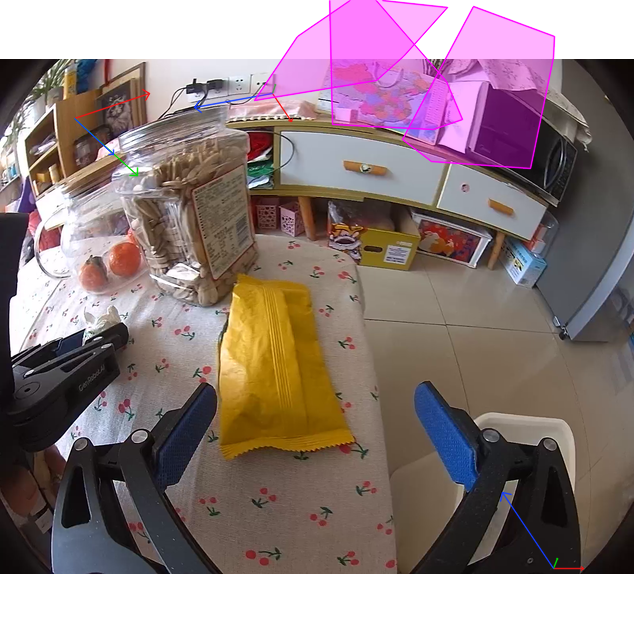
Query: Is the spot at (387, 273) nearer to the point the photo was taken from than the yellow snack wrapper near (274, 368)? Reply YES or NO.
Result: NO.
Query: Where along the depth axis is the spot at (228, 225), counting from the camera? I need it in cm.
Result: Approx. 17 centimeters.
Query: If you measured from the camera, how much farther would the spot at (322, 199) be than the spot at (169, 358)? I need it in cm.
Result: Approx. 56 centimeters.
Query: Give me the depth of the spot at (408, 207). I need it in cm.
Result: Approx. 76 centimeters.
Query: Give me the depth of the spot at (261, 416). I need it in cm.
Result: Approx. 13 centimeters.
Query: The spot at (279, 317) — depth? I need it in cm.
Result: Approx. 16 centimeters.
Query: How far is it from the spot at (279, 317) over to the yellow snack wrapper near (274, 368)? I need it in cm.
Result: Approx. 3 centimeters.
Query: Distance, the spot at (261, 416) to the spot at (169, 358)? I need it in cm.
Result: Approx. 9 centimeters.
